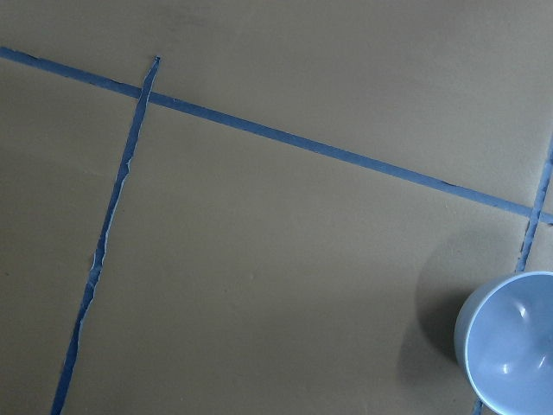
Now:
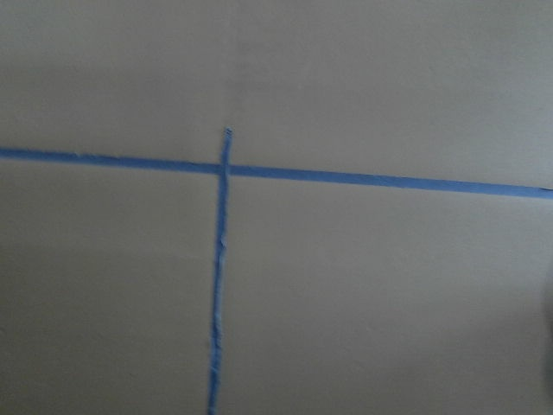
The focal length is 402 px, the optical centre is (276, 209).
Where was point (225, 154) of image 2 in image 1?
[148, 80]
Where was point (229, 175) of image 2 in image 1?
[148, 102]
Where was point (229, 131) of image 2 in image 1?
[158, 59]
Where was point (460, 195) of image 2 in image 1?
[366, 171]
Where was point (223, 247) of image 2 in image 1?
[127, 170]
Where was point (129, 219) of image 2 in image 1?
[37, 121]
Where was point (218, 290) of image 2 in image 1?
[113, 211]
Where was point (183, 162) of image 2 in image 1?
[105, 78]
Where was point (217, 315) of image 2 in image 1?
[107, 235]
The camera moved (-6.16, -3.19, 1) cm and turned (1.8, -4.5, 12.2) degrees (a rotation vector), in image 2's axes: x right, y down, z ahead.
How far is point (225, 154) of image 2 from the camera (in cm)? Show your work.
Same point in image 1: (148, 80)
Lens distortion: small
Without the rotation = (148, 80) rotated by (-1.8, 4.5, -12.2) degrees = (161, 122)
Disparity in x = 161 - 225 = -64 px
Pixels from centre = 161 - 276 = -115 px
Depth = (focal length * move right - pixels from centre * move ahead) / disparity = (402 * (-6.16) - (-115) * 1) / (-64) = (-2476.32 - (-115)) / (-64) = -2361.32 / (-64) = 36.9 cm
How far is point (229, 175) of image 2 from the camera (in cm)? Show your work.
Same point in image 1: (148, 102)
Lens distortion: small
Without the rotation = (148, 102) rotated by (-1.8, 4.5, -12.2) degrees = (165, 143)
Disparity in x = 165 - 229 = -64 px
Pixels from centre = 165 - 276 = -111 px
Depth = (focal length * move right - pixels from centre * move ahead) / disparity = (402 * (-6.16) - (-111) * 1) / (-64) = (-2476.32 - (-111)) / (-64) = -2365.32 / (-64) = 37.0 cm
